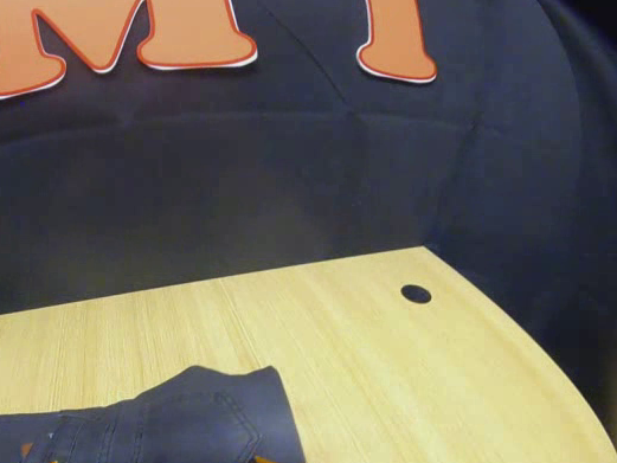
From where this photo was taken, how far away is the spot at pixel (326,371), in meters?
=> Roughly 0.442 meters.
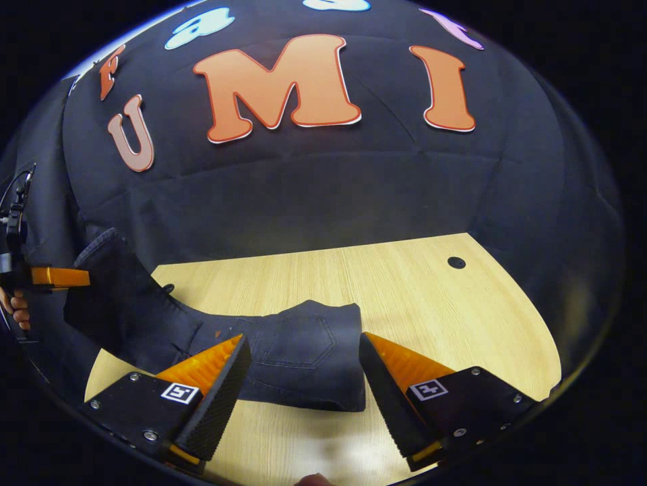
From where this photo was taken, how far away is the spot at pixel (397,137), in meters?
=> Roughly 0.418 meters.
